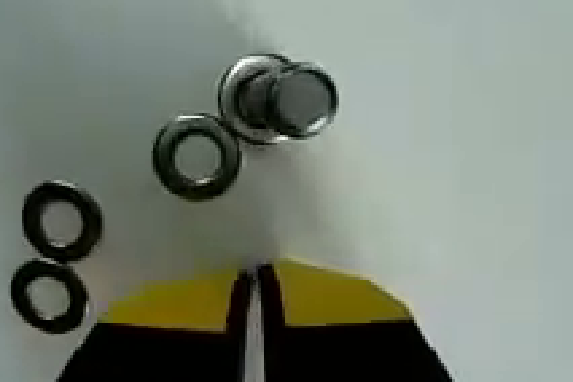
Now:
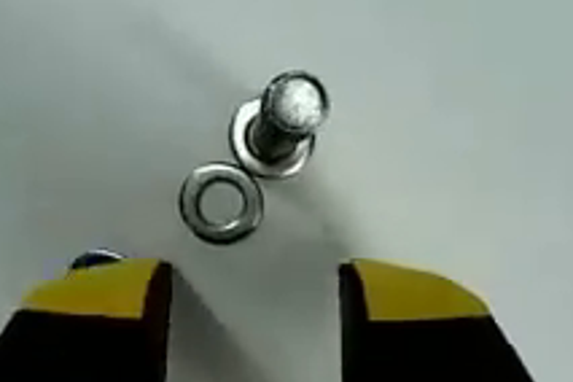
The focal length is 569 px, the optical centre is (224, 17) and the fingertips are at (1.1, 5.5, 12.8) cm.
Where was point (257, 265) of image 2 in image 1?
[222, 226]
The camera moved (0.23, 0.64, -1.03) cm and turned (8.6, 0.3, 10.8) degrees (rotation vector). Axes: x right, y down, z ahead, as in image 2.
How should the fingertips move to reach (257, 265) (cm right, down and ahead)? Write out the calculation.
In image 1: (222, 226)
Lens distortion: too large to triangulate
Estimated depth ≈ 12.5 cm
Right of the camera ≈ 0.8 cm
Down from the camera ≈ 5.9 cm
From the fingertips = (right, down, depth) - fingertips = (0.8, 5.9, 12.5) - (1.1, 5.5, 12.8) = (-0.3, 0.4, -0.3) cm
Between the fingers? yes
